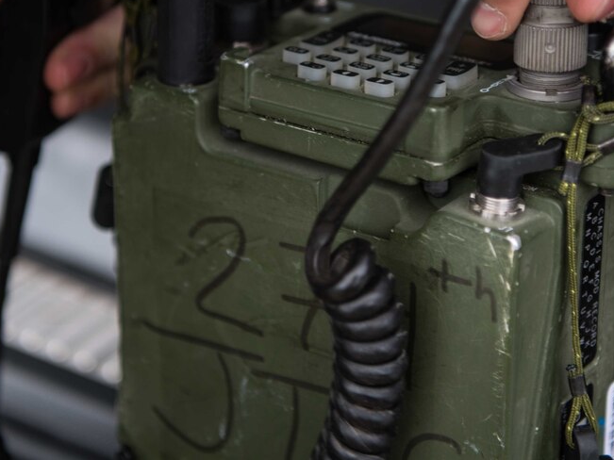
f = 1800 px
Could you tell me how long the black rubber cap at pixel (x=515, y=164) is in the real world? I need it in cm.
2.7 cm

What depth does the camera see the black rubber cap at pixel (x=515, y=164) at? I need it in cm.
52.0 cm

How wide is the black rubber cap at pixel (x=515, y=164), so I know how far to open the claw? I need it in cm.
1.7 cm

